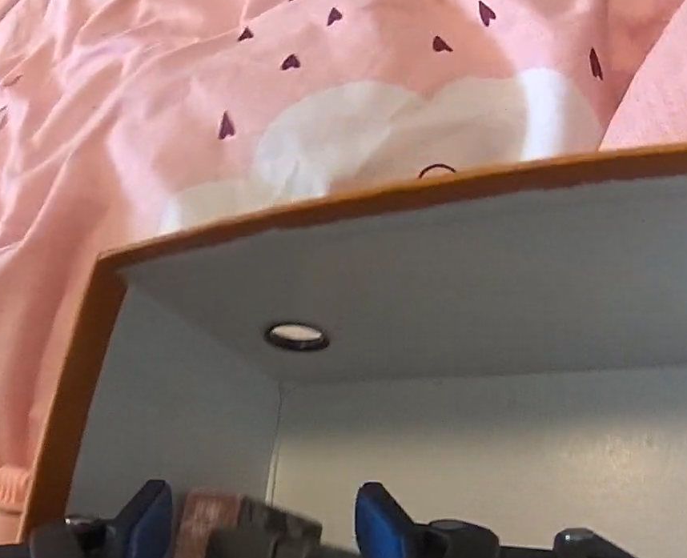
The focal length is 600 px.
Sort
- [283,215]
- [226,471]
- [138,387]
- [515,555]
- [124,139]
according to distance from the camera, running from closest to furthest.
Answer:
[515,555] → [283,215] → [138,387] → [226,471] → [124,139]

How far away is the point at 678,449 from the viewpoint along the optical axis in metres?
0.180

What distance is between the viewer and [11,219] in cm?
33.9

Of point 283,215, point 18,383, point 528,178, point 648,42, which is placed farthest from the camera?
point 18,383

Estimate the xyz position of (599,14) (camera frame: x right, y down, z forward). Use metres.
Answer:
(0.128, -0.133, 0.257)

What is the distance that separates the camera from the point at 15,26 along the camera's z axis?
0.506 m

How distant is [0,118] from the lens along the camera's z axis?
44.7 cm

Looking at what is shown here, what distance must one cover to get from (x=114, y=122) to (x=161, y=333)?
189mm

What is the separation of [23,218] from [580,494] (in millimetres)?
339

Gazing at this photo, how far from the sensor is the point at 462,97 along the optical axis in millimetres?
272

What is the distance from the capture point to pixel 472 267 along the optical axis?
159 millimetres

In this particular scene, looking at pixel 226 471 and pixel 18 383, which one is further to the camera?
pixel 18 383

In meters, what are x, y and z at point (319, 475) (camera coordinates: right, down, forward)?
(-0.009, 0.079, 0.234)

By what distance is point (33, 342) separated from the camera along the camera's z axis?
28.9 centimetres

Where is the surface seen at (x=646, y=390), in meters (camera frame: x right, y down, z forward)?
(0.111, 0.037, 0.195)

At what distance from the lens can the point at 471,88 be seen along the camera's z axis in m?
0.275

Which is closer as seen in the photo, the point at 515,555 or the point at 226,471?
the point at 515,555

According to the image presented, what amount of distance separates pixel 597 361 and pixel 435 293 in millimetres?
73

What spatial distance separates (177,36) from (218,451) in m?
0.304

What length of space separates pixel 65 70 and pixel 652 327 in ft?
1.472

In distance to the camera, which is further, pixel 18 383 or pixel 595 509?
pixel 18 383

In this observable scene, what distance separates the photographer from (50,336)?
295 mm

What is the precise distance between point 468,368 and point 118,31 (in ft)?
1.254
